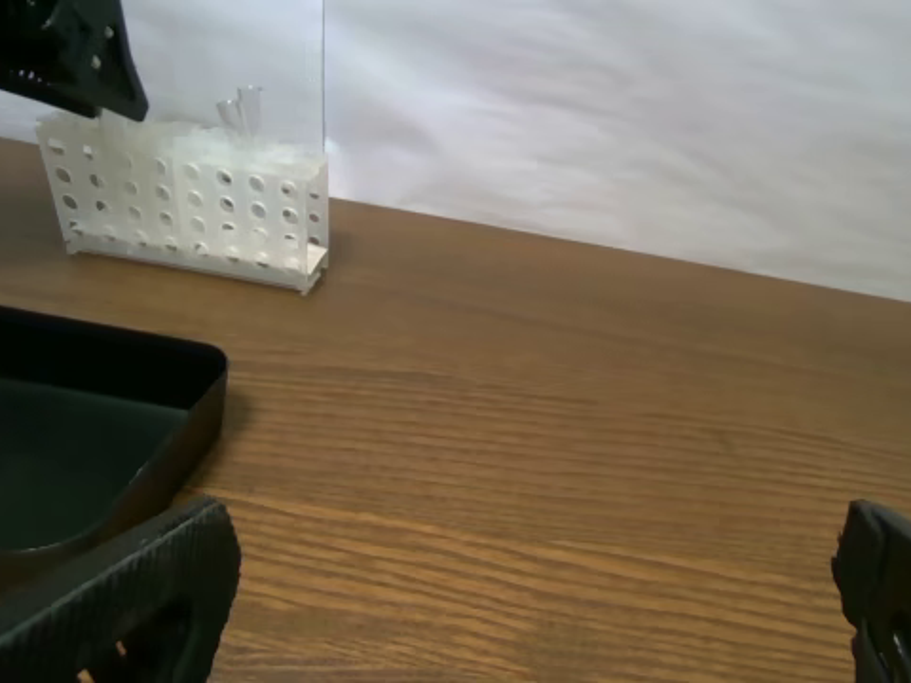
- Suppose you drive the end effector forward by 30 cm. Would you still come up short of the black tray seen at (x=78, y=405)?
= no
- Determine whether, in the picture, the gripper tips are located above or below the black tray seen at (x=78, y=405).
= below
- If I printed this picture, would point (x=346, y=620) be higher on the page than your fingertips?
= no
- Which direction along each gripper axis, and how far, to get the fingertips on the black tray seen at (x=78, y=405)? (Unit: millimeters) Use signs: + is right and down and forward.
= -244, 107, 194
